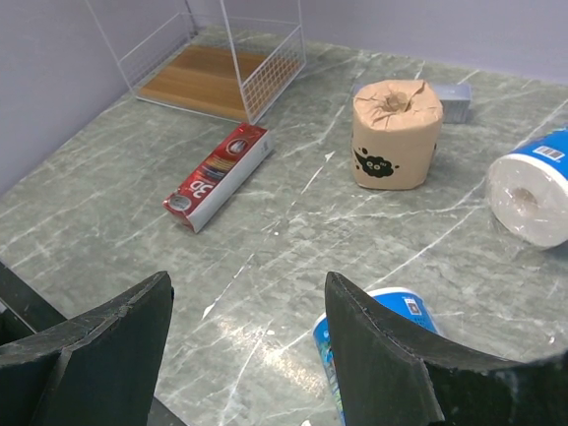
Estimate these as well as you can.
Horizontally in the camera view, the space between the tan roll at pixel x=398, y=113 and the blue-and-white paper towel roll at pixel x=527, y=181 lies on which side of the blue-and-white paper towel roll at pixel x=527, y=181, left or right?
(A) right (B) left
(B)
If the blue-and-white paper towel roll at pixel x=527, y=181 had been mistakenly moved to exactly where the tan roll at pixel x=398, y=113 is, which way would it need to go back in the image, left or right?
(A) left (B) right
(B)
